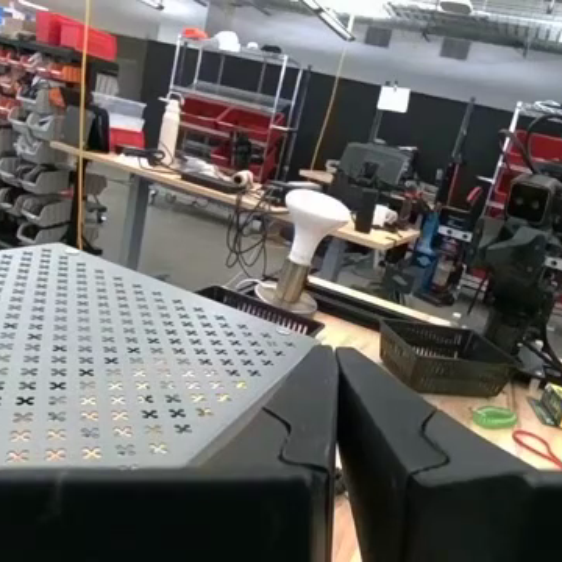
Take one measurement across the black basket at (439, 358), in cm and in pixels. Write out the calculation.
True size ≈ 16.4 cm
Edges: (382, 354), (514, 364)
Apparent size = √((514 − 382)² + (364 − 354)²) = 132 px
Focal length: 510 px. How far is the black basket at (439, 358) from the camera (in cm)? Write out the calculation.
Depth = focal length × true size / apparent size = 510 × 16.4 / 132 = 63.4 cm
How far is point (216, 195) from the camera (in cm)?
220.9
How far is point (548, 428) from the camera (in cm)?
58.5
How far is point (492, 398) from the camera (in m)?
0.631
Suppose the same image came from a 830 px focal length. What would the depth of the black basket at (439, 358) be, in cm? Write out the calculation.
Depth = focal length × true size / apparent size = 830 × 16.4 / 132 = 103.1 cm
